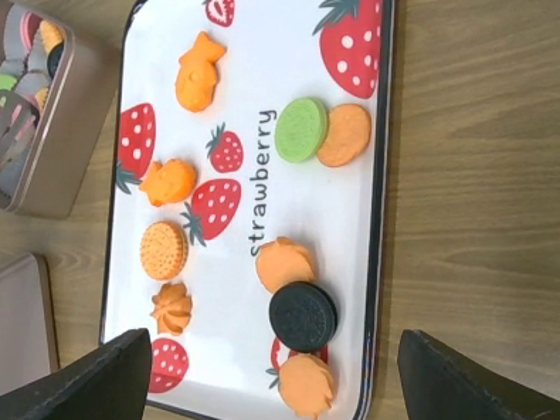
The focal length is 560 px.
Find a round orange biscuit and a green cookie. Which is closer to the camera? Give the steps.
Round orange biscuit: pixel (163, 244), depth ≈ 44.9 cm
Green cookie: pixel (302, 124), depth ≈ 37.3 cm
Compare the depths: 37.3 < 44.9
Closer: green cookie
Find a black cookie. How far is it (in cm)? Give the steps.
Pixel: (302, 308)
Edges: (303, 283), (303, 352)
Size in pixels = 352 - 283 = 69 px
Real size ≈ 4.5 cm
Distance = focal length · real size / size in pixels = 560 · 4.5 / 69 = 36.5 cm
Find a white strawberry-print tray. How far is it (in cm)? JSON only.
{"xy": [295, 3], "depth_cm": 39.8}
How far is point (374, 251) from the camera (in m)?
0.336
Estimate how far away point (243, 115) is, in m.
0.422
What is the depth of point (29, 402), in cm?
8.9
